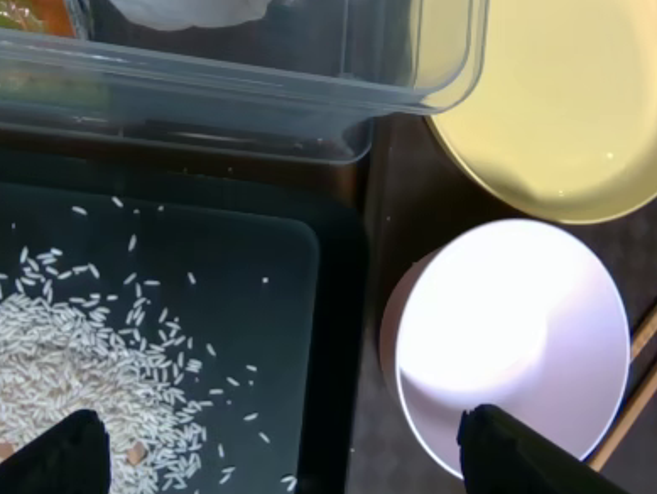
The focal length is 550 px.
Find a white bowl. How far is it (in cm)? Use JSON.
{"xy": [514, 323], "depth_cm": 28.8}
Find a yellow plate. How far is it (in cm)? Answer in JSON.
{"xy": [573, 129], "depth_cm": 30.5}
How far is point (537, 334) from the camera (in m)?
0.287
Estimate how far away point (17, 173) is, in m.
0.236
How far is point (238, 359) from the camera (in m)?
0.261
